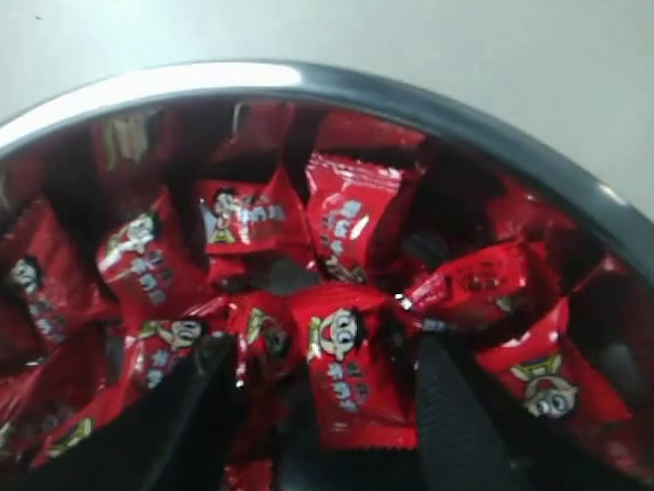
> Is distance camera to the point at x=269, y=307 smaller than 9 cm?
nope
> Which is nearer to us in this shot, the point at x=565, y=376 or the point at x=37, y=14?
the point at x=565, y=376
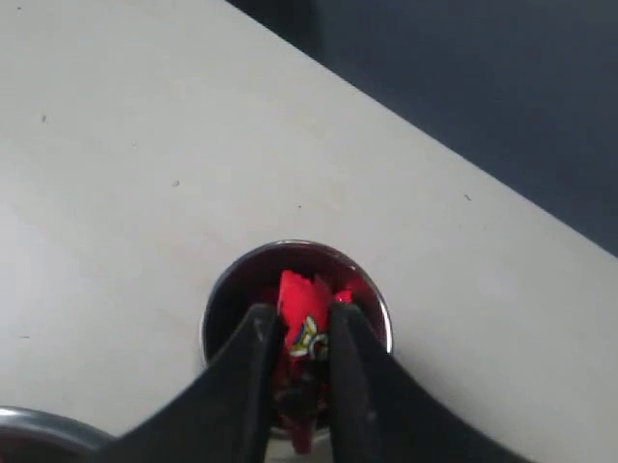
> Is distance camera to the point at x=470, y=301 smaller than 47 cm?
yep
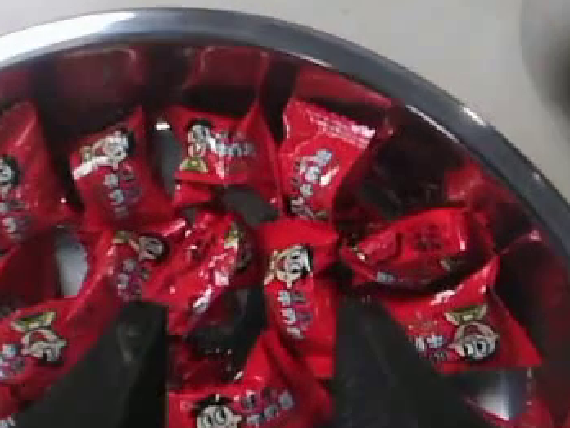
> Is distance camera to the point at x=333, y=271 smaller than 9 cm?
nope
